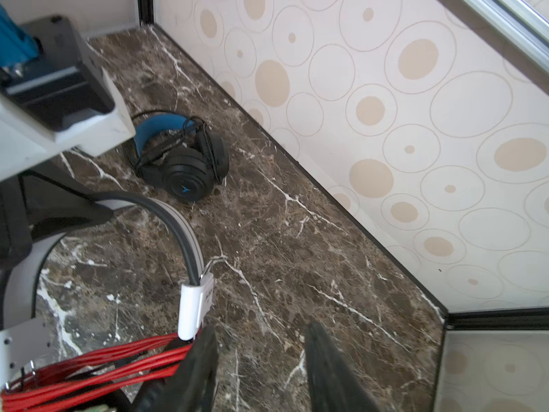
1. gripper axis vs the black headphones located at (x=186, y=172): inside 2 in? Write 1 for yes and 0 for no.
0
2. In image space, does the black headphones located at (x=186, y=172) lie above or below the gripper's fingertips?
above
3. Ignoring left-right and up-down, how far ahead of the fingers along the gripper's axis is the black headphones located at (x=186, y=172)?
32.5 cm
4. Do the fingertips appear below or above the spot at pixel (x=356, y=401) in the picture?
above
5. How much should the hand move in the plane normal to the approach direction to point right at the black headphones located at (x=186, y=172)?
left 12.9 cm, down 5.1 cm
